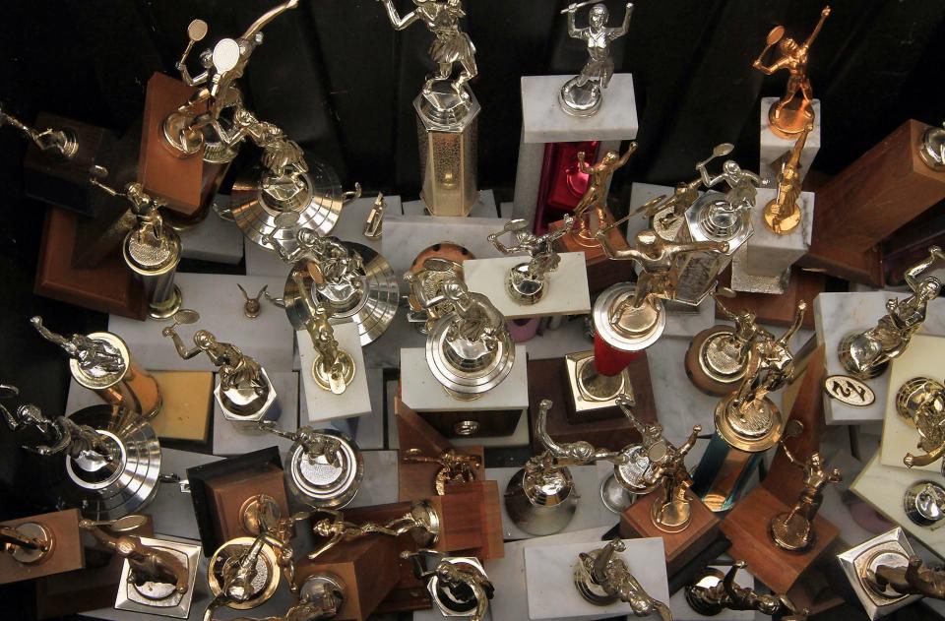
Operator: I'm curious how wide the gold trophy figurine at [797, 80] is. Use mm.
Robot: 58 mm
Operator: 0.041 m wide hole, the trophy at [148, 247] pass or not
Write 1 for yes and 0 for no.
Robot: 0
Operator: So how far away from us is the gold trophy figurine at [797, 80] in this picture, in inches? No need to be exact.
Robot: 53 in
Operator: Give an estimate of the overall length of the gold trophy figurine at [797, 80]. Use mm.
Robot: 133 mm
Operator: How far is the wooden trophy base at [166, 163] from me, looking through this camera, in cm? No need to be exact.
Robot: 135 cm
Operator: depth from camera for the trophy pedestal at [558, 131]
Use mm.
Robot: 1322 mm
